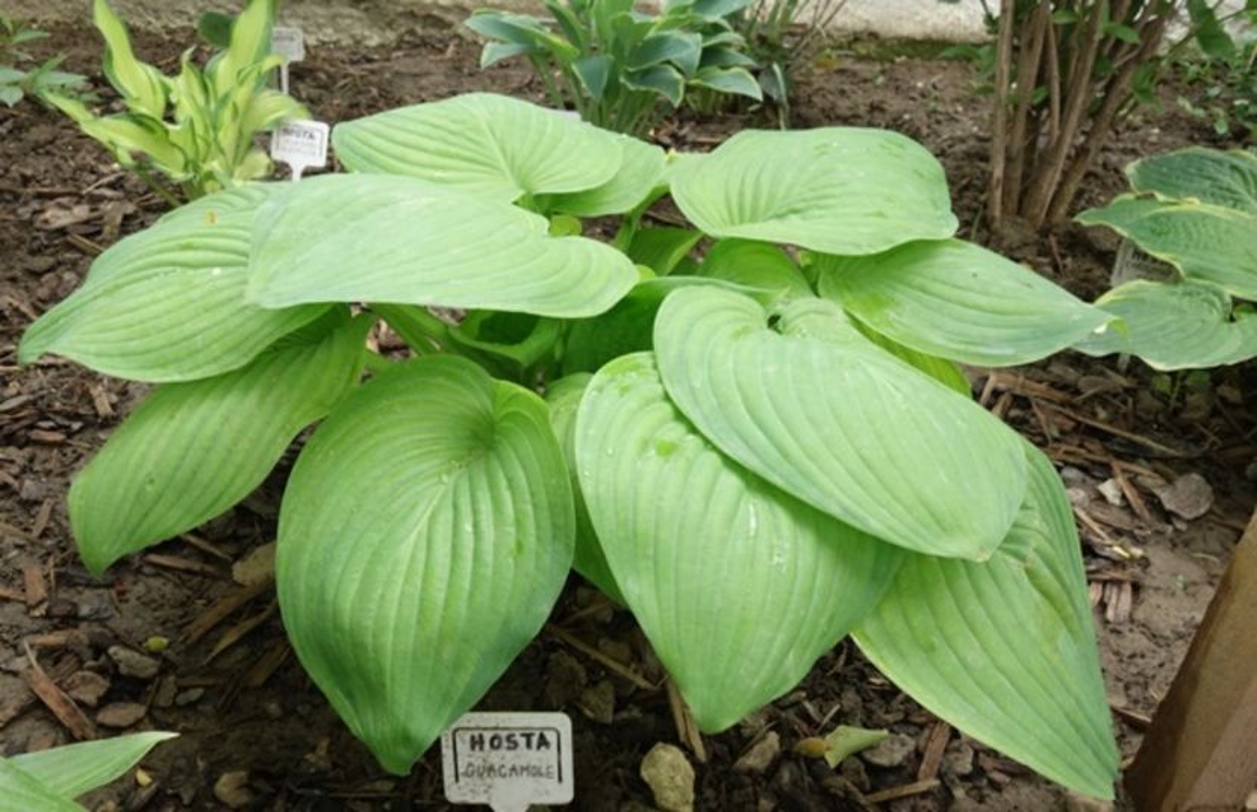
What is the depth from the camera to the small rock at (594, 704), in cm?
120.2
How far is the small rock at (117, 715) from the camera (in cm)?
117.1
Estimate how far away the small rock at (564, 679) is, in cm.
121.9
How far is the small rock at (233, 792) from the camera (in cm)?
110.6
